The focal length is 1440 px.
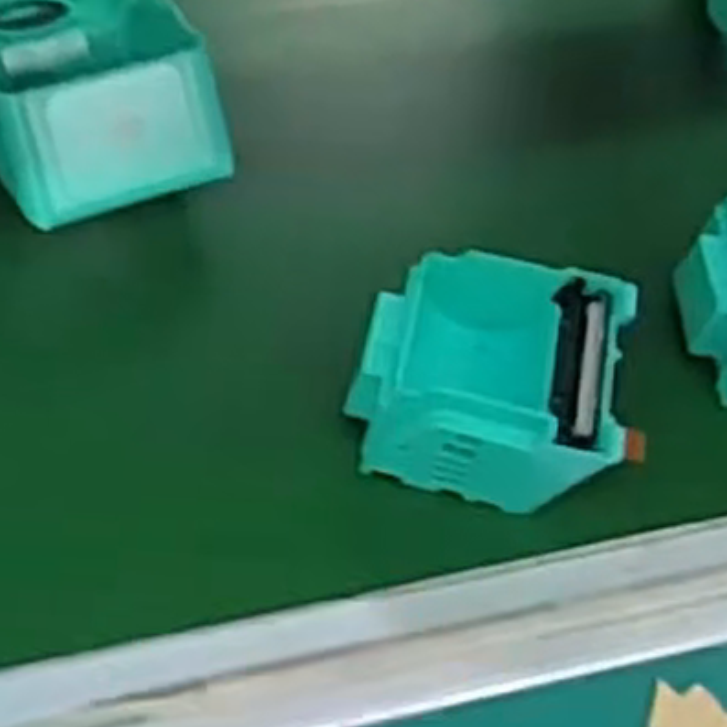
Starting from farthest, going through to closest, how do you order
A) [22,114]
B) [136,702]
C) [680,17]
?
[680,17] > [22,114] > [136,702]

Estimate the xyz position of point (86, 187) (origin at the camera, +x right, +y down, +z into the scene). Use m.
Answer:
(-0.094, -0.060, 0.482)

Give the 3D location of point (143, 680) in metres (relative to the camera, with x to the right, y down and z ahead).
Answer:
(-0.062, 0.090, 0.406)

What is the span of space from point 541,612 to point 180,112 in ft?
0.68

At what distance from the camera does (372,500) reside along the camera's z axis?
1.536ft

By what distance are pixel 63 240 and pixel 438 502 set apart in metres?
0.16

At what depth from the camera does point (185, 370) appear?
0.49m

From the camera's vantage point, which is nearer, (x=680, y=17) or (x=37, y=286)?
(x=37, y=286)

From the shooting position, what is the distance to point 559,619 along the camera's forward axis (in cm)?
43.6

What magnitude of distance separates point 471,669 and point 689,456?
13.0 centimetres

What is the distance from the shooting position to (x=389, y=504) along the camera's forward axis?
468mm

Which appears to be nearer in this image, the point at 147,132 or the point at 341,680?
the point at 341,680

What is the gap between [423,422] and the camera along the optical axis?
1.472 feet

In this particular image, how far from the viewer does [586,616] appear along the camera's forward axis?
1.438ft

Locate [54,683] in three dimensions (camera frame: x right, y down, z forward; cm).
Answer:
(-8.7, 9.0, 40.1)

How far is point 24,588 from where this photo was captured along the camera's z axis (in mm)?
437

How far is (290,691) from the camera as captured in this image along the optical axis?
413 millimetres

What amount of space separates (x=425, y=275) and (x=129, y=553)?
133mm

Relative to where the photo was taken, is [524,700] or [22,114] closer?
[524,700]

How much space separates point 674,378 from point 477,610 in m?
0.13

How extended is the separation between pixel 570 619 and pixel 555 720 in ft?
0.11

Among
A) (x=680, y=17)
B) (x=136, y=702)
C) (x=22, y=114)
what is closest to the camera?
(x=136, y=702)

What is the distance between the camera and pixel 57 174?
1.567 ft
